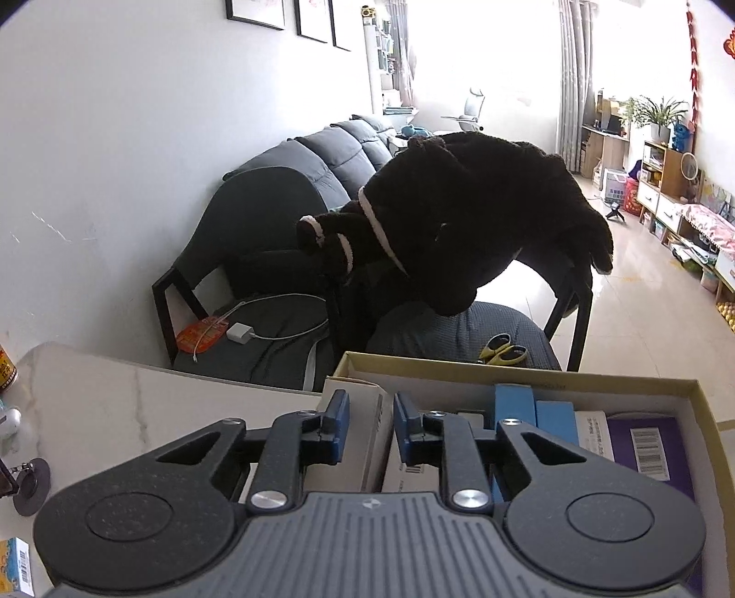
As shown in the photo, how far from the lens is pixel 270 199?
2.877 feet

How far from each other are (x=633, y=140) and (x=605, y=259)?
3169 millimetres

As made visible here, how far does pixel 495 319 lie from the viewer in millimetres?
852

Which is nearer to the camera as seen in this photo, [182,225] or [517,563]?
[517,563]

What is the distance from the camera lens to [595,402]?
0.540 ft

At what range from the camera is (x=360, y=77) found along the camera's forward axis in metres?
2.647

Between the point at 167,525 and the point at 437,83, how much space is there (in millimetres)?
4567

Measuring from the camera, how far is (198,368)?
82.6cm

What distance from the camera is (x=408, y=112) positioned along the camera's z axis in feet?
10.655

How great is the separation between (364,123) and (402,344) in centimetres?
218.9

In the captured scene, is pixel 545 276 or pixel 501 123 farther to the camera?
pixel 501 123

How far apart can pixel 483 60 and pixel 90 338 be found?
4506mm

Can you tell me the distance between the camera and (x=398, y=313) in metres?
0.877

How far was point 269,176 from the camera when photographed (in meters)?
0.859

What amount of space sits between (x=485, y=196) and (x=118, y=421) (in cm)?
73.7

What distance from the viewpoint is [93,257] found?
603 millimetres

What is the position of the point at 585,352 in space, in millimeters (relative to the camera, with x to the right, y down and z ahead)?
(980, 152, 1343)

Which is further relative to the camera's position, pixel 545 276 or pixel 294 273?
pixel 294 273

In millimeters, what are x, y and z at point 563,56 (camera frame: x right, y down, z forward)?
(2328, -3162, 2724)

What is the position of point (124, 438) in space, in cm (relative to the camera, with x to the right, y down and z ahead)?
(-26.7, 12.9, 28.6)

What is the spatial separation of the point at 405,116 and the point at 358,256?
10.624ft

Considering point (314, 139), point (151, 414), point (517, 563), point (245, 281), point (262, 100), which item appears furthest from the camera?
point (314, 139)

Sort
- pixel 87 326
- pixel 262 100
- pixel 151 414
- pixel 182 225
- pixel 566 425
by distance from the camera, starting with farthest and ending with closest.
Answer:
pixel 262 100 → pixel 182 225 → pixel 87 326 → pixel 151 414 → pixel 566 425
